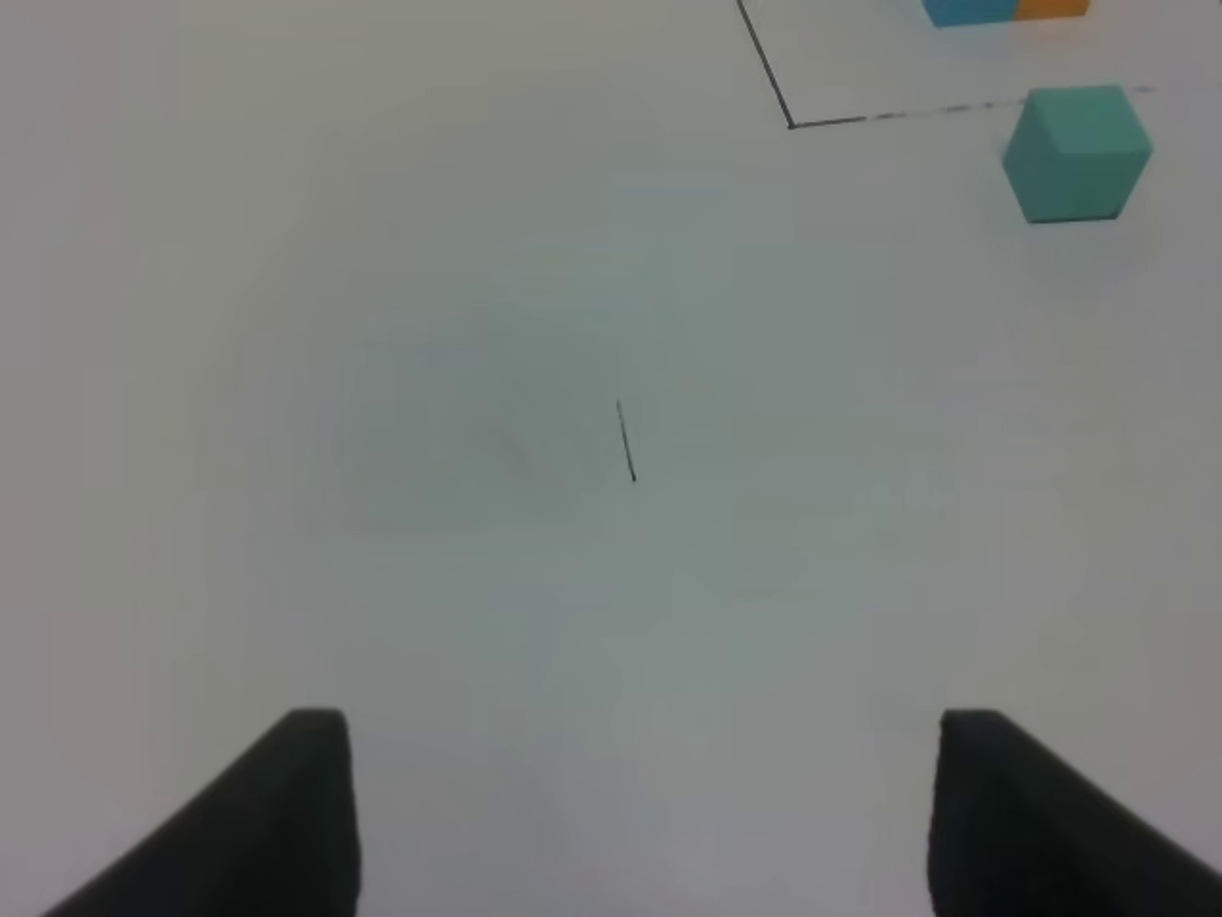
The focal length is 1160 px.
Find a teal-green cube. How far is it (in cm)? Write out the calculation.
Pixel: (1079, 151)
Edge pixels: (1004, 158), (1151, 150)
Span in pixels = √((1151 − 1004)² + (158 − 150)²) = 147 px
Real span ≈ 5.7 cm
Depth = focal length × real span / span in pixels = 1160 × 5.7 / 147 = 45.0 cm
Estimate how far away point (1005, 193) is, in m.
0.47
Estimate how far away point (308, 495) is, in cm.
39.0
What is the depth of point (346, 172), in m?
0.47
